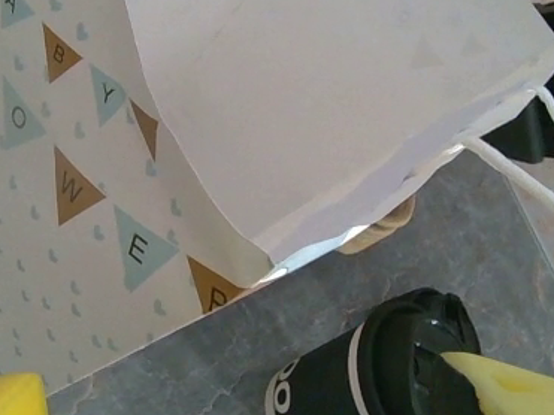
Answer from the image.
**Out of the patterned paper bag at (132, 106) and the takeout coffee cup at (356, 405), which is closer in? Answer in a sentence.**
Of the takeout coffee cup at (356, 405) and the patterned paper bag at (132, 106), the one nearer the lens is the patterned paper bag.

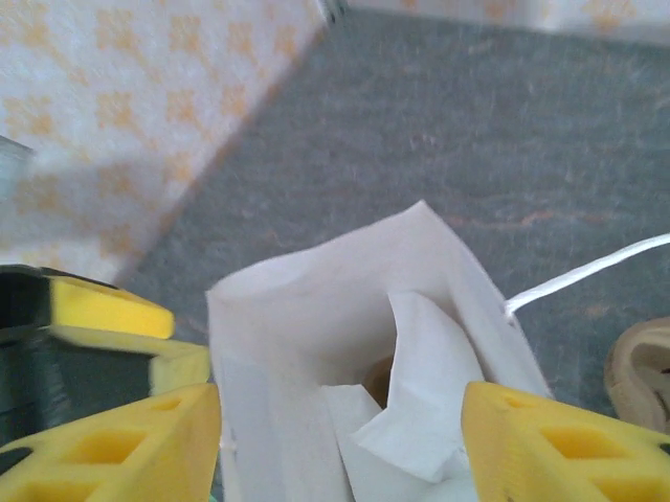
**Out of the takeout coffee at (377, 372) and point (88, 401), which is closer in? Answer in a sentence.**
Of point (88, 401) and the takeout coffee at (377, 372), the one nearer the lens is point (88, 401).

